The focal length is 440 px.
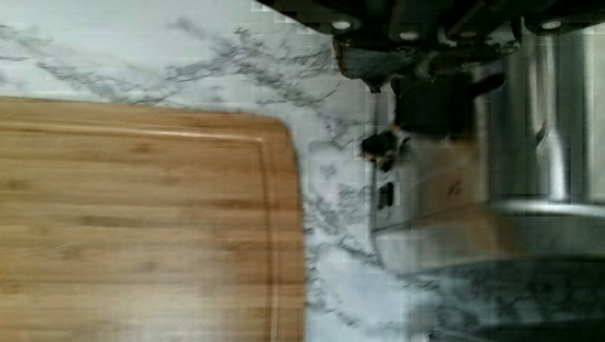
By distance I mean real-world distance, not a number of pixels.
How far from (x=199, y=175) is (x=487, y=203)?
198 mm

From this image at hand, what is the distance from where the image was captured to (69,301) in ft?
0.920

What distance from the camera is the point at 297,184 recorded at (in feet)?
1.068

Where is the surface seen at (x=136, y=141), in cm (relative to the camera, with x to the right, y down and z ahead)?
(-12.2, -1.7, 31.2)

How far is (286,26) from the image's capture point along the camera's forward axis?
0.370 m

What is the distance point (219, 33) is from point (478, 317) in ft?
1.001

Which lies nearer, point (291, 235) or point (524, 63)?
point (524, 63)

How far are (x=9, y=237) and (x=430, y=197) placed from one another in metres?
0.263

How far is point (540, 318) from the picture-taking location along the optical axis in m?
0.351

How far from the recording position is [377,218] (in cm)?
30.6

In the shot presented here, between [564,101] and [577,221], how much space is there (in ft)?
0.163

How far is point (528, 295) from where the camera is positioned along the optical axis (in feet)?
1.159

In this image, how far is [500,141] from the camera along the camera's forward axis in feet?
0.631

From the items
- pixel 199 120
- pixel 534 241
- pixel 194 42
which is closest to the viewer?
pixel 534 241

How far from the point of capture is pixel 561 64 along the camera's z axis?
0.613 feet

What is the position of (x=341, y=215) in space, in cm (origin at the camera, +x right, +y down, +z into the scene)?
(2.5, 3.9, 34.4)

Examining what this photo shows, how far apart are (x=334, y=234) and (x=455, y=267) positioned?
122mm

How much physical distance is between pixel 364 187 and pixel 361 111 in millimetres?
64

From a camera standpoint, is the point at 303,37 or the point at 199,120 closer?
the point at 199,120

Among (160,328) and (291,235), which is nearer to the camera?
(160,328)

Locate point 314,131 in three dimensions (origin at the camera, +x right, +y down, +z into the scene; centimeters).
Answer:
(0.4, -2.8, 35.5)

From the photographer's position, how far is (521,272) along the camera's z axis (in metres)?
0.356

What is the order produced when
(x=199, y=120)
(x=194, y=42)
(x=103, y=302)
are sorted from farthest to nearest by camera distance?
(x=194, y=42) → (x=199, y=120) → (x=103, y=302)
